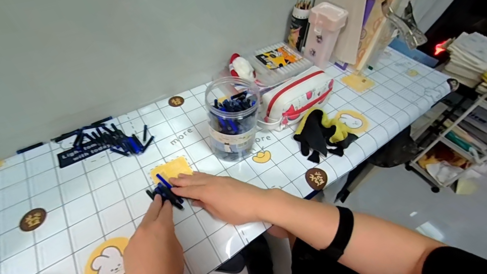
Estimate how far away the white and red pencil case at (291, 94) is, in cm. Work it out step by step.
Endpoints: (258, 122), (333, 79)
Physical span ≈ 21.1 cm
Span in the image = √((333 - 258)² + (122 - 79)²) = 86 px
Focal length ≈ 230 px
Distance from the camera = focal length × physical span / span in the image = 230 × 21.1 / 86 = 56.4 cm
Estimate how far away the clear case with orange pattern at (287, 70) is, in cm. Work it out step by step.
Endpoints: (257, 84), (310, 60)
Physical span ≈ 16.7 cm
Span in the image = √((310 - 257)² + (84 - 60)²) = 58 px
Distance from the camera = focal length × physical span / span in the image = 230 × 16.7 / 58 = 66.2 cm
